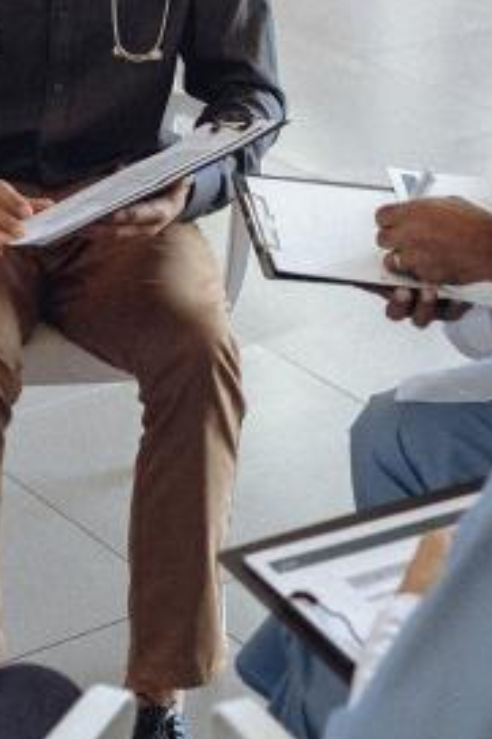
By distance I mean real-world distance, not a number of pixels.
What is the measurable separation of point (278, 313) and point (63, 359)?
124 cm

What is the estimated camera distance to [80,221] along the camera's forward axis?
230 centimetres

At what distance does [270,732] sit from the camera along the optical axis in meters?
1.55

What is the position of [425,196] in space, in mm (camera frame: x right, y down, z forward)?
(203, -195, 2409)

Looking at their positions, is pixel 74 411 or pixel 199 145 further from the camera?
pixel 74 411

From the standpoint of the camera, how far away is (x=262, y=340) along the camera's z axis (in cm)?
376

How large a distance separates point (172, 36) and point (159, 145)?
15cm

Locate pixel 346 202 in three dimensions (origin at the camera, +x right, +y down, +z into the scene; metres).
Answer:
(0.12, -0.19, 2.46)

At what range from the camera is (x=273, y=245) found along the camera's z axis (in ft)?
7.56

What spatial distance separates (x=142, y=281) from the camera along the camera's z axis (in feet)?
8.53

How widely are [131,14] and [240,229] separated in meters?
0.35

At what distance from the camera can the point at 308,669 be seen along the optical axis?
75.7 inches

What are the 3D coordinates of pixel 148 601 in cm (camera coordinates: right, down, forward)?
(-11, 27, 251)

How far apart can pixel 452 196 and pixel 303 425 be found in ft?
3.56

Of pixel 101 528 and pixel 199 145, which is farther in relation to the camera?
pixel 101 528

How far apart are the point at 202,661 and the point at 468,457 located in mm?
401

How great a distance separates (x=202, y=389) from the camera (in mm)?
2529

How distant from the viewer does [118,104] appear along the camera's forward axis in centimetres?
273

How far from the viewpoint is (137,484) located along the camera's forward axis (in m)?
2.56

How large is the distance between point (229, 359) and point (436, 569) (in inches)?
38.8
